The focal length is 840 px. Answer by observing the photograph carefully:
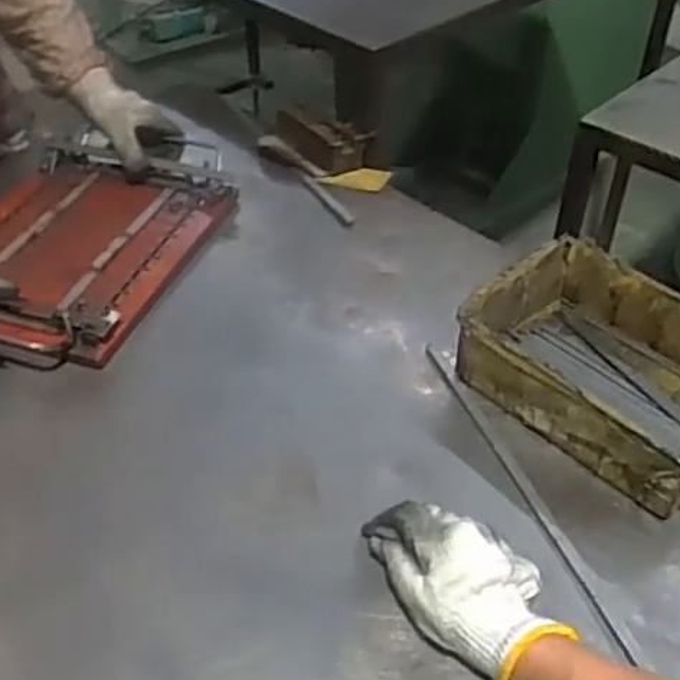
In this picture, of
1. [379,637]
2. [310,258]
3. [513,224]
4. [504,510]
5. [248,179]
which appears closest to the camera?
[379,637]

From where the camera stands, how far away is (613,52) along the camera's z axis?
1928mm

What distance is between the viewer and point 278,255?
913 millimetres

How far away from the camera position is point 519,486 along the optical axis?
663 mm

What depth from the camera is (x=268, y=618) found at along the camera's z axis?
589mm

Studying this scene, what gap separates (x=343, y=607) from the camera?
594 mm

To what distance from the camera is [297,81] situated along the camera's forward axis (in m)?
2.193

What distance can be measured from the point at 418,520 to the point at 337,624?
9.2cm

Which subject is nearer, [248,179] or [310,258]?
[310,258]

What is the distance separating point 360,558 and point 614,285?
35.6 cm

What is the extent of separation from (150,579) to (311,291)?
14.03 inches

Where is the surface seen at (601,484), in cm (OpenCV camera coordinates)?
(21.3, 11.8, 67.5)

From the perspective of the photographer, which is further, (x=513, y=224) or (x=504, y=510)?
(x=513, y=224)

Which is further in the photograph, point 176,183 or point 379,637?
point 176,183

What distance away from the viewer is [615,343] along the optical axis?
79.6cm

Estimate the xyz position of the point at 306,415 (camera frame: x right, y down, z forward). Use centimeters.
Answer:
(-2.9, 6.6, 73.1)

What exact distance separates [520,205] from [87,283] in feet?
4.587

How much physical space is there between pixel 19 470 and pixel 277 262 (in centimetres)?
35.0

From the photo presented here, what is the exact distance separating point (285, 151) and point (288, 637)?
619 mm

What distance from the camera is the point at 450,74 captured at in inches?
81.89

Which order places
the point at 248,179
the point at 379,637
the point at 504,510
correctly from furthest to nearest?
1. the point at 248,179
2. the point at 504,510
3. the point at 379,637

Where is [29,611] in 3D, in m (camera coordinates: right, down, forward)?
(-0.214, 0.187, 0.586)

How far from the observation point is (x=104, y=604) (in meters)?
0.590
